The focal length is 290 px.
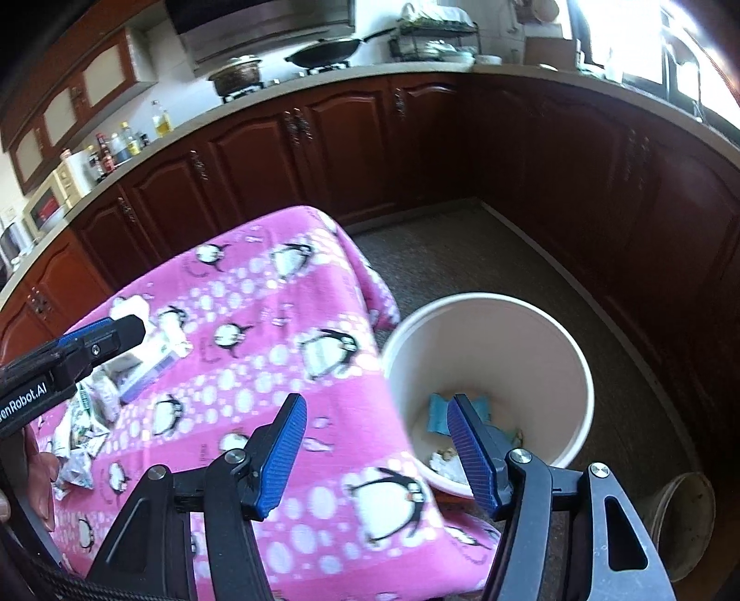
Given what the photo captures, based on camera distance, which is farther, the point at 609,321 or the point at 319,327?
the point at 609,321

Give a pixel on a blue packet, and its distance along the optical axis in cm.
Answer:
(437, 412), 51.0 cm

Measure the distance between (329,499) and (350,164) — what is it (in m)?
1.221

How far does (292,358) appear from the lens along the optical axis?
0.256 meters

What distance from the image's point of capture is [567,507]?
0.198 feet

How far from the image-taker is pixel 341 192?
116.3 centimetres

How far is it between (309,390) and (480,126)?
136.3cm

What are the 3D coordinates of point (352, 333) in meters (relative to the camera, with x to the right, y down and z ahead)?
(-0.019, 0.005, 0.263)

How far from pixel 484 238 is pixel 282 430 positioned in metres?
1.334

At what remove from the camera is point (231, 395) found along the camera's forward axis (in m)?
0.242

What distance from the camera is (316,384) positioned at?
9.20 inches

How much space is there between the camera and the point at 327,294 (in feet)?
0.964

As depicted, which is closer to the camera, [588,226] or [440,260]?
[588,226]

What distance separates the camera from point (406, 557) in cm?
13.9

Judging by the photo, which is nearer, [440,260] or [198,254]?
[198,254]

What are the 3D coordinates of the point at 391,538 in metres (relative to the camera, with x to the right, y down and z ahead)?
(0.012, 0.136, 0.148)

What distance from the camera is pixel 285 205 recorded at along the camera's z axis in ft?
3.706

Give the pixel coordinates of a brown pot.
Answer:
(685, 522)

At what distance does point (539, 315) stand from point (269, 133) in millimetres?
1106

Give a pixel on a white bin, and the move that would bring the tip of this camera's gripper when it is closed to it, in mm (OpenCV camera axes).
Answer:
[490,342], offset (186, -14, 299)
